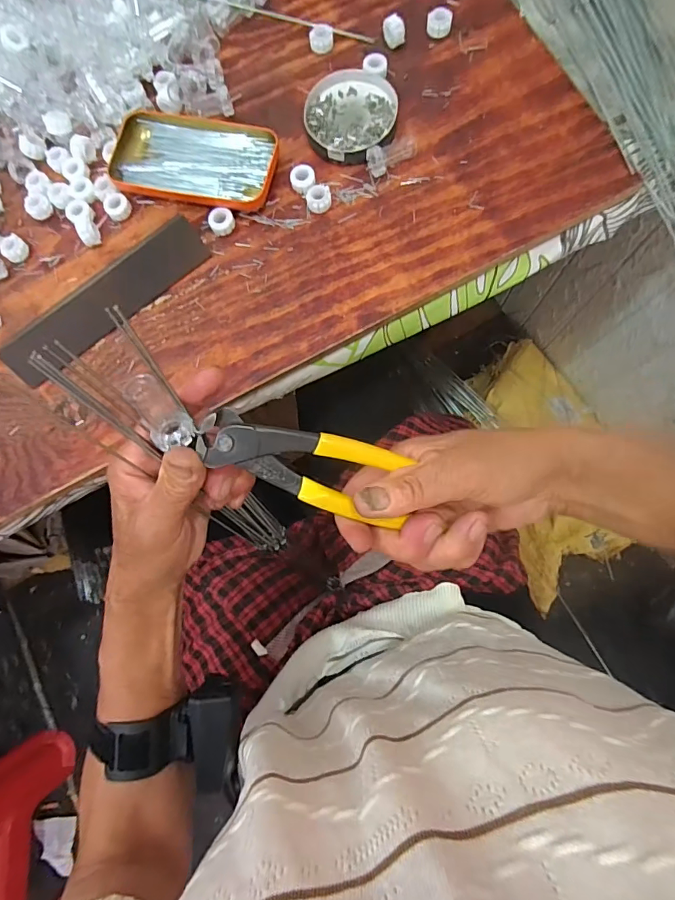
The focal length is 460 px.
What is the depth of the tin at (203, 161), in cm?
41.1
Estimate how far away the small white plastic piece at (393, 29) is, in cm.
41.7
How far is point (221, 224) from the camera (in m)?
0.397
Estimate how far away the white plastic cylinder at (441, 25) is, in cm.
41.8
